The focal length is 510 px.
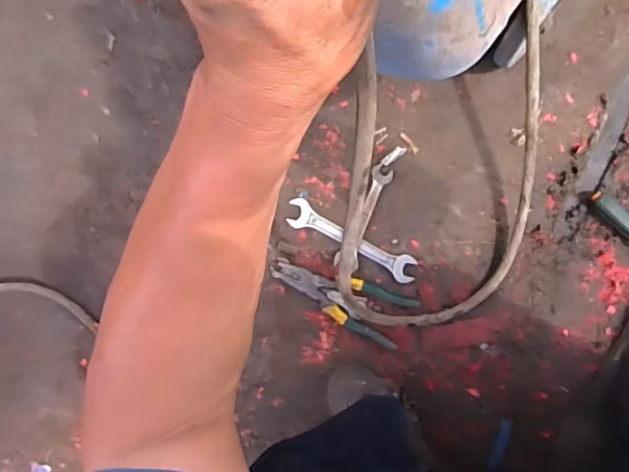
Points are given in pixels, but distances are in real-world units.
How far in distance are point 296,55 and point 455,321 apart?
0.567m

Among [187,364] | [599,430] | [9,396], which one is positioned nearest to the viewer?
[187,364]

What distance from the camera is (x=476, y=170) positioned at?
653 mm

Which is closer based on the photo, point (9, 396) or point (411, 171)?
point (411, 171)

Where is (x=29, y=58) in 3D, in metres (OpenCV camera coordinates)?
(-0.425, -0.266, 0.804)

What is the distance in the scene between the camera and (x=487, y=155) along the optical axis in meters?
0.649

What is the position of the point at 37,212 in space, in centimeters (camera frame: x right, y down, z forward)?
(-42.8, -3.7, 83.0)

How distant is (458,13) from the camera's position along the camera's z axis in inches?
13.37

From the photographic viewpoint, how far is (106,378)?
0.294 m

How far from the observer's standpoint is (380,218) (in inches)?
27.02

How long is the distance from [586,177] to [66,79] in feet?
2.394

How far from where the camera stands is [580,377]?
0.625 meters

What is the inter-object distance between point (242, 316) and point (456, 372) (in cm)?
47.4

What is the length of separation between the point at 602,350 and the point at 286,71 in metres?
0.611

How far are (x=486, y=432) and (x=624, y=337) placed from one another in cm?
21.4

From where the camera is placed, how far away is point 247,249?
25.4 cm

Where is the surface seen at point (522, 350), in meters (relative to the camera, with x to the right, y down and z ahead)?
(0.274, 0.150, 0.647)

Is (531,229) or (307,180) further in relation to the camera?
(307,180)

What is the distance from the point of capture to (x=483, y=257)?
0.654 m

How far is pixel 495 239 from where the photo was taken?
0.649 metres

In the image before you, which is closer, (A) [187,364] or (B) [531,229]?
(A) [187,364]

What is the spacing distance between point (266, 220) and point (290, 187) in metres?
0.468

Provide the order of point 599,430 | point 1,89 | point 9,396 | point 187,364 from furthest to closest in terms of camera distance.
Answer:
1. point 9,396
2. point 1,89
3. point 599,430
4. point 187,364
